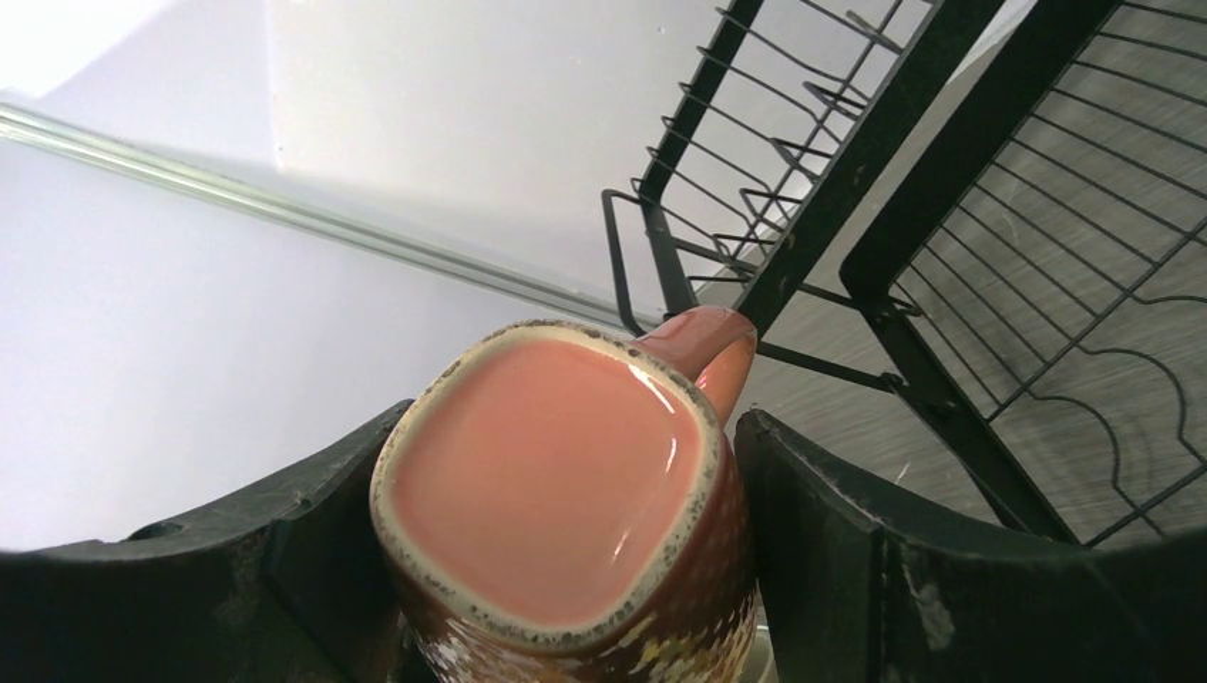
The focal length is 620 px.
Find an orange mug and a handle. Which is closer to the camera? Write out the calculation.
Orange mug: pixel (560, 494), depth: about 8.8 cm
Handle: pixel (706, 342), depth: about 13.3 cm
Depths: 8.8 < 13.3
Closer: orange mug
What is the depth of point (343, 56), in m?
0.634
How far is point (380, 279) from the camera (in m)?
0.892
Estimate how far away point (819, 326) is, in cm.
60.2
